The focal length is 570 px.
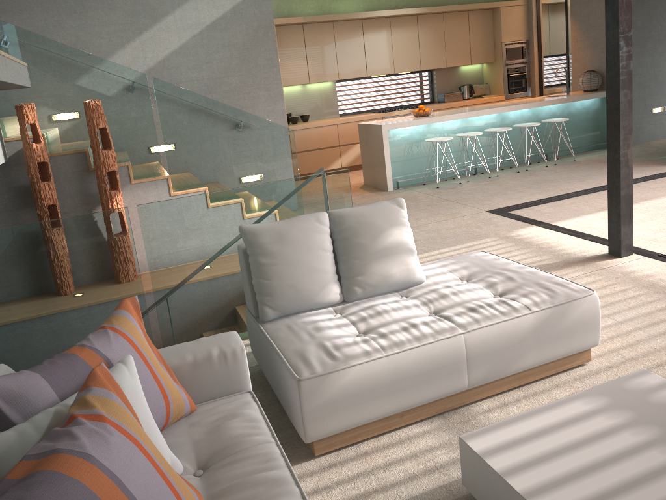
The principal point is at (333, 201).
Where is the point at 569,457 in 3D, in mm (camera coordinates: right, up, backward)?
(785, -848, -1909)

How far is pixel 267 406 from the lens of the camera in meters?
2.88

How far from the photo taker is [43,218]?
4.82 meters

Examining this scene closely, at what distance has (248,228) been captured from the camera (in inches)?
116

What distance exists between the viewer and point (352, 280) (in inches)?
120

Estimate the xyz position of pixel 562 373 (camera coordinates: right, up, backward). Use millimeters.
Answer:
(1146, -858, -2874)

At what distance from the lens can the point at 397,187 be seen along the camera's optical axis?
7871 millimetres

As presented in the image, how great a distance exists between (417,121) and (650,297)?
4.55m

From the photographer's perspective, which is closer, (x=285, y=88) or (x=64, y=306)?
(x=64, y=306)

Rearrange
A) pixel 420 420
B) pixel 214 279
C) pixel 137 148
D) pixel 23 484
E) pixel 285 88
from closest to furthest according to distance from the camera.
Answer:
pixel 23 484, pixel 420 420, pixel 214 279, pixel 137 148, pixel 285 88

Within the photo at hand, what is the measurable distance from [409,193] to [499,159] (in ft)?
6.17

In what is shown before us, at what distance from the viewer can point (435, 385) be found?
100 inches

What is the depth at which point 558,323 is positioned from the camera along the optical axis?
2.75m

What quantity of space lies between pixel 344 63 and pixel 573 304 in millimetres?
7476

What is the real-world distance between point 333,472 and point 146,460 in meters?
1.14

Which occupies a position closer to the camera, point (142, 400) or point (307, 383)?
point (142, 400)

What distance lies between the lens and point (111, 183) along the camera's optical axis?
201 inches

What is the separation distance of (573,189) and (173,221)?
4.97 m

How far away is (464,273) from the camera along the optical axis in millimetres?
3307

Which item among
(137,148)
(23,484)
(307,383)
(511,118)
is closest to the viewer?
(23,484)

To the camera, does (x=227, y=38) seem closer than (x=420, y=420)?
No

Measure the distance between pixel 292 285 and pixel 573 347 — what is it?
4.65 ft

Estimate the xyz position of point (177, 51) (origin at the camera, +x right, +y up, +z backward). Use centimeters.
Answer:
(-177, 171, -652)
